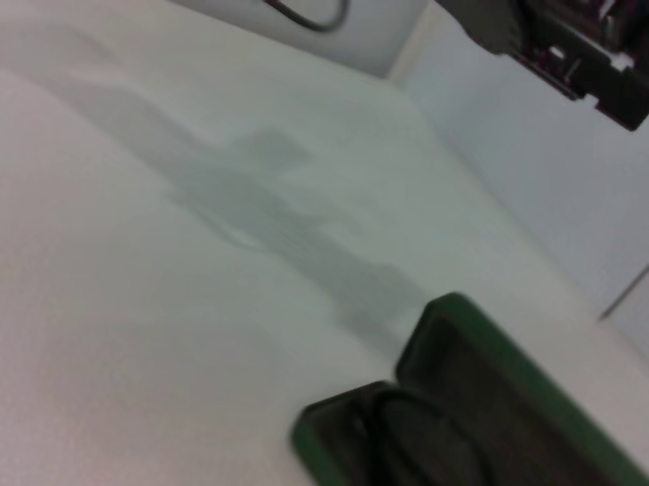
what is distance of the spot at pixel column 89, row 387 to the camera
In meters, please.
0.201 meters
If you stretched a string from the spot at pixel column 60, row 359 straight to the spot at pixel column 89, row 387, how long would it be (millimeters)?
14 millimeters
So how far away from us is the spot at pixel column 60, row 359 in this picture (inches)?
8.0 inches
